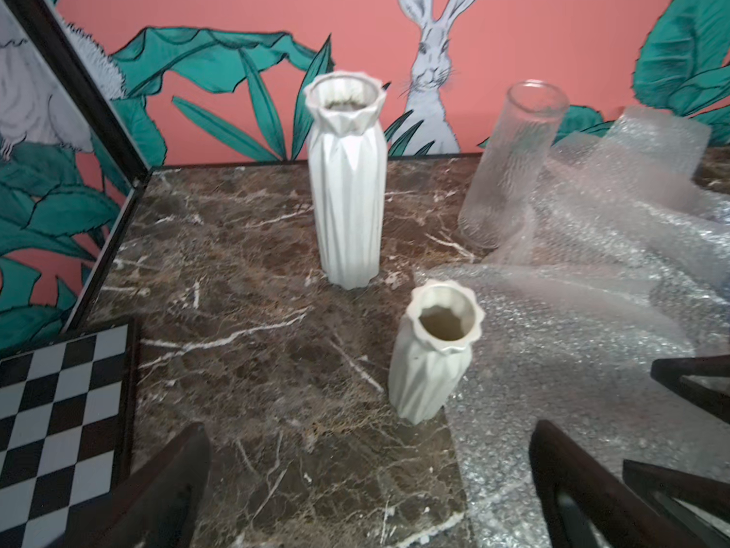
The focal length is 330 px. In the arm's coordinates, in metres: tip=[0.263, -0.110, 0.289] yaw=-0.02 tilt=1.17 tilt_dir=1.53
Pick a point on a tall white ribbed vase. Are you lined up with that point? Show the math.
Tall white ribbed vase: at (346, 182)
Going straight down, the gripper lands at: (356, 512)
Gap right in the picture: about -0.015 m
Gap up in the picture: about 0.220 m
Picture right, in the arm's axes = (cos(yaw), sin(yaw)) = (cos(-0.02), sin(-0.02)) = (1.000, -0.020)
Picture up, in the arm's axes = (-sin(yaw), cos(yaw)) = (0.020, 1.000)
Move = gap right * picture right + gap up * picture up = -0.015 * (1.000, -0.020) + 0.220 * (0.020, 1.000) = (-0.011, 0.220) m
New position = tip + move = (0.263, -0.110) + (-0.011, 0.220) = (0.252, 0.110) m
Length of the move = sqrt((-0.011)^2 + 0.220^2) = 0.220 m
Lined up (within 0.02 m)? 0.220 >= 0.02, so no
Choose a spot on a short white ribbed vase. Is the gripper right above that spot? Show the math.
Short white ribbed vase: at (434, 359)
Going straight down, the gripper lands at: (356, 512)
Gap right in the picture: about 0.052 m
Gap up in the picture: about 0.071 m
Picture right, in the arm's axes = (cos(yaw), sin(yaw)) = (cos(-0.02), sin(-0.02)) = (1.000, -0.020)
Picture up, in the arm's axes = (-sin(yaw), cos(yaw)) = (0.020, 1.000)
Move = gap right * picture right + gap up * picture up = 0.052 * (1.000, -0.020) + 0.071 * (0.020, 1.000) = (0.053, 0.070) m
New position = tip + move = (0.263, -0.110) + (0.053, 0.070) = (0.316, -0.040) m
Length of the move = sqrt(0.053^2 + 0.070^2) = 0.088 m
Lined up (within 0.02 m)? 0.088 >= 0.02, so no
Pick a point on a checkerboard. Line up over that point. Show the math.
Checkerboard: at (46, 425)
Going straight down, the gripper lands at: (356, 512)
Gap right in the picture: about -0.306 m
Gap up in the picture: about 0.063 m
Picture right, in the arm's axes = (cos(yaw), sin(yaw)) = (cos(-0.02), sin(-0.02)) = (1.000, -0.020)
Picture up, in the arm's axes = (-sin(yaw), cos(yaw)) = (0.020, 1.000)
Move = gap right * picture right + gap up * picture up = -0.306 * (1.000, -0.020) + 0.063 * (0.020, 1.000) = (-0.305, 0.069) m
New position = tip + move = (0.263, -0.110) + (-0.305, 0.069) = (-0.042, -0.041) m
Length of the move = sqrt((-0.305)^2 + 0.069^2) = 0.313 m
Lined up already (within 0.02 m)? 0.313 >= 0.02, so no
